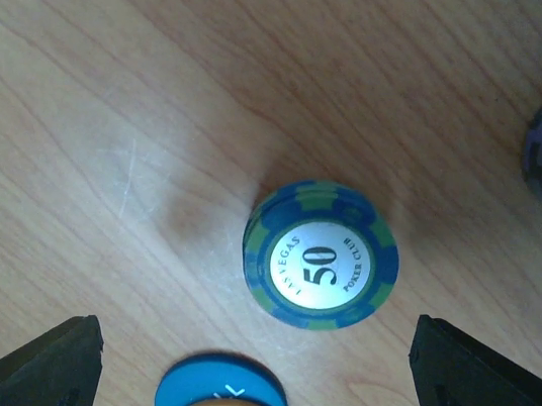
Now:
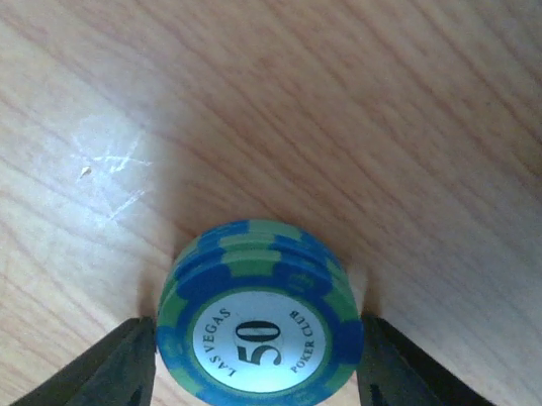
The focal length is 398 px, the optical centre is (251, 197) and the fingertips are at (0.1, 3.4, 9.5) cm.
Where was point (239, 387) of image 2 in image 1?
[303, 304]
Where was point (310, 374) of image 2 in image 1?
[358, 292]
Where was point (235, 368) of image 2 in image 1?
[300, 287]
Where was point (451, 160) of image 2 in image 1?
[468, 141]
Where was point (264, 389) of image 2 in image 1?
[322, 306]
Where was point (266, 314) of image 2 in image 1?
[326, 241]
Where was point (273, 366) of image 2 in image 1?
[330, 285]
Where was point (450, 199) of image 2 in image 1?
[467, 172]
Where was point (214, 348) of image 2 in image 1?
[286, 271]
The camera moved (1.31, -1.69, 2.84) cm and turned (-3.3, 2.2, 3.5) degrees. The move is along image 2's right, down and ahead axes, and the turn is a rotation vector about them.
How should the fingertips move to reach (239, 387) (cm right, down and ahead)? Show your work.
Match in image 1: (303, 304)
Lens distortion: small
Corrected for the turn = (303, 304) rotated by (3.3, -2.2, -3.5) degrees = (293, 277)
Shift in y = 277 - 387 = -110 px
Pixels from centre = 277 - 197 = 80 px
Depth = (focal length × move down - pixels from centre × move ahead) / shift = (398 × (-1.69) - 80 × 2.84) / (-110) = (-672.62 - 227.2) / (-110) = -899.82 / (-110) = 8.2 cm
Right of the camera = (x - centre x) × depth / focal length = (239 - 251) × 8.2 / 398 = -0.2 cm
Down from the camera = (y - centre y) × depth / focal length = (387 - 197) × 8.2 / 398 = 3.9 cm
From the fingertips = (right, down, depth) - fingertips = (-0.2, 3.9, 8.2) - (0.1, 3.4, 9.5) = (-0.3, 0.5, -1.3) cm
Between the fingers? yes
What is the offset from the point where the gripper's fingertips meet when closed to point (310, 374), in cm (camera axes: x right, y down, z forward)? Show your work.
Match in image 1: (358, 292)
Lens distortion: small
Corrected for the turn = (358, 292) rotated by (3.3, -2.2, -3.5) degrees = (345, 261)
Shift in y = 261 - 374 = -113 px
Pixels from centre = 261 - 197 = 64 px
Depth = (focal length × move down - pixels from centre × move ahead) / shift = (398 × (-1.69) - 64 × 2.84) / (-113) = (-672.62 - 181.76) / (-113) = -854.38 / (-113) = 7.6 cm
Right of the camera = (x - centre x) × depth / focal length = (310 - 251) × 7.6 / 398 = 1.1 cm
Down from the camera = (y - centre y) × depth / focal length = (374 - 197) × 7.6 / 398 = 3.4 cm
From the fingertips = (right, down, depth) - fingertips = (1.1, 3.4, 7.6) - (0.1, 3.4, 9.5) = (1.0, 0.0, -1.9) cm
Between the fingers? yes
